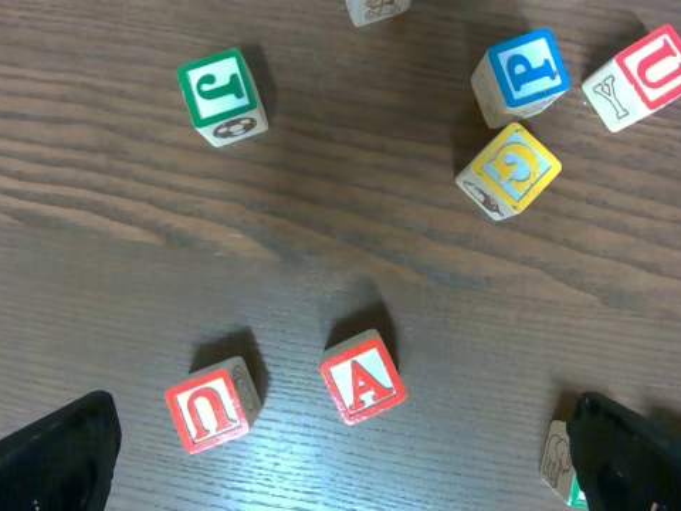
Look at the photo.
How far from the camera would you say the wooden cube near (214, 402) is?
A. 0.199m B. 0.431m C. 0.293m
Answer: A
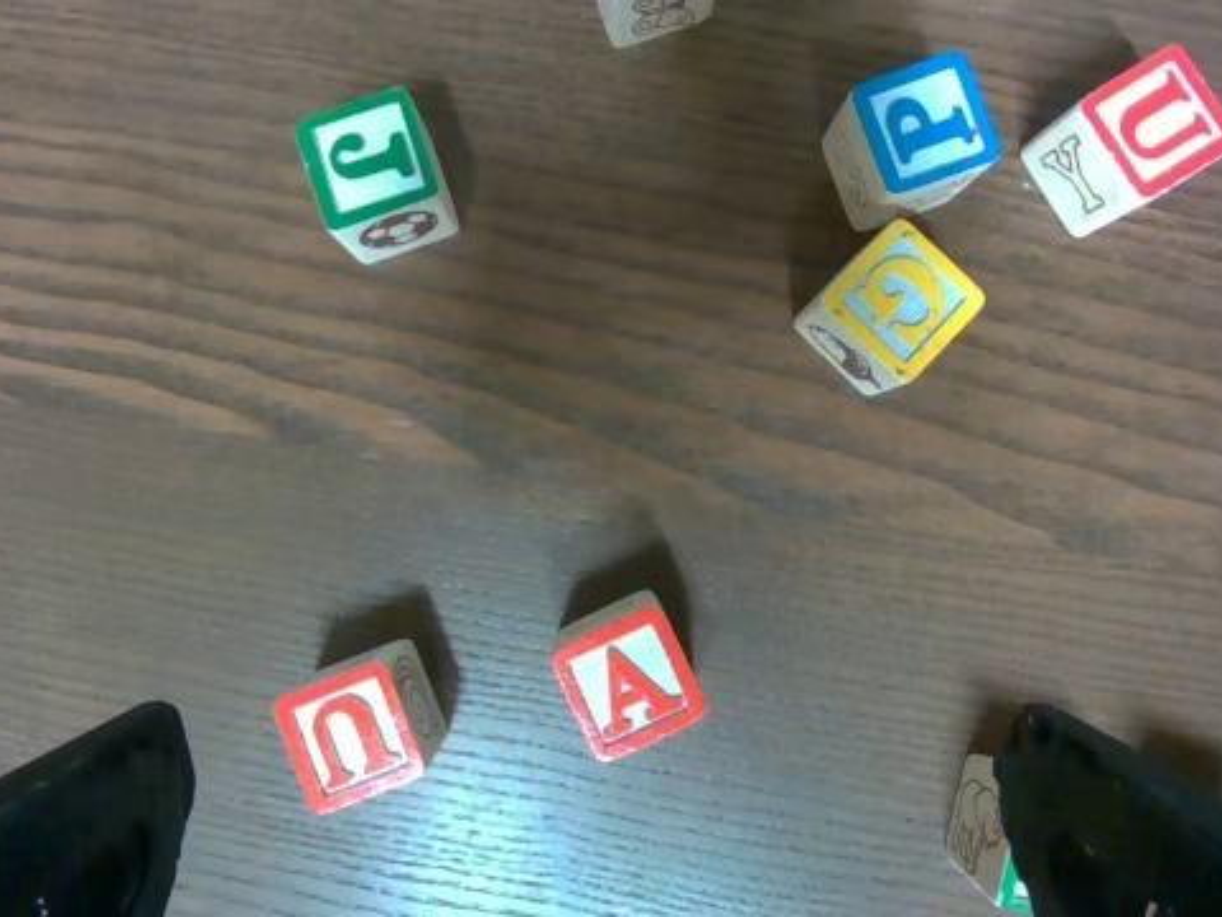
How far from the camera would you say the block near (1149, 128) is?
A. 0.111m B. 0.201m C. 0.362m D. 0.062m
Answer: B
